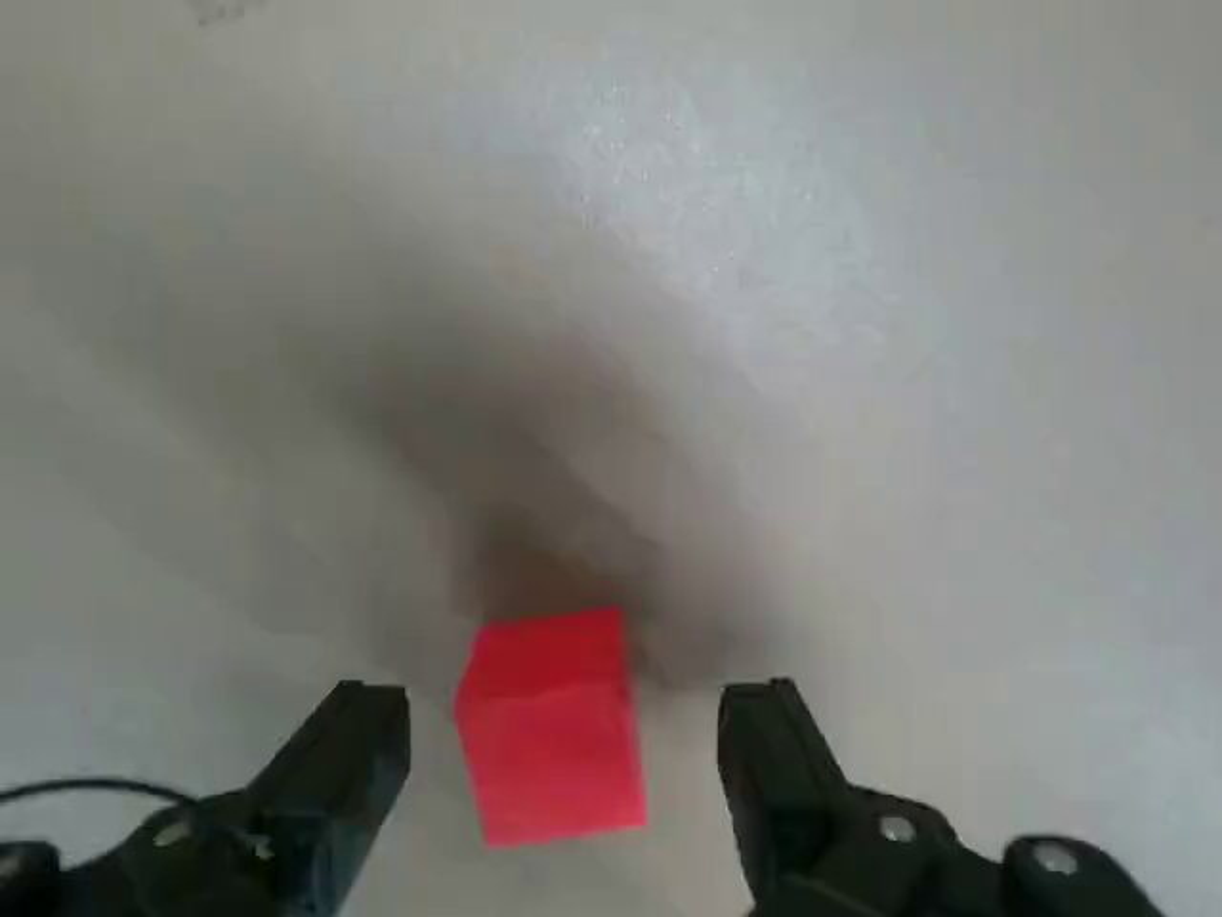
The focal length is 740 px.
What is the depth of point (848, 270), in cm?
15.8
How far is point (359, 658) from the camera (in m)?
0.177
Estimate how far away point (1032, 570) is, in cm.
17.7
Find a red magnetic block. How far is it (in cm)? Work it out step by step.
Position in the image: (545, 717)
Endpoints: (533, 619), (560, 837)
Apparent span = sqrt((560 - 533)^2 + (837 - 619)^2) = 220 px
Actual span: about 4.6 cm
Distance = focal length * actual span / apparent span = 740 * 4.6 / 220 = 15.5 cm
